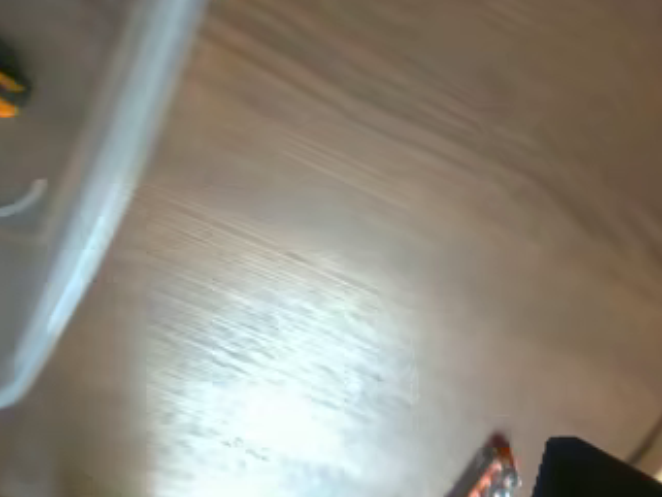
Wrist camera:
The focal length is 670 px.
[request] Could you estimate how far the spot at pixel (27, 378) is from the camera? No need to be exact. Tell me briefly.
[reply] Roughly 33 cm.
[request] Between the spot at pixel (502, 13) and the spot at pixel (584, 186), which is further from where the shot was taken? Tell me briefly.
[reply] The spot at pixel (584, 186).
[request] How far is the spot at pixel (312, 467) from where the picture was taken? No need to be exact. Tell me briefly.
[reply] 40 cm from the camera.
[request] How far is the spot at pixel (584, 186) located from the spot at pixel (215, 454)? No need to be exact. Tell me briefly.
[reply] 24 cm
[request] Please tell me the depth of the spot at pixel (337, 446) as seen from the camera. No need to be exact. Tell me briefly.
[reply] 39 cm from the camera.
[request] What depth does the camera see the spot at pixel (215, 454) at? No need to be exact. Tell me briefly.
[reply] Approximately 38 cm.
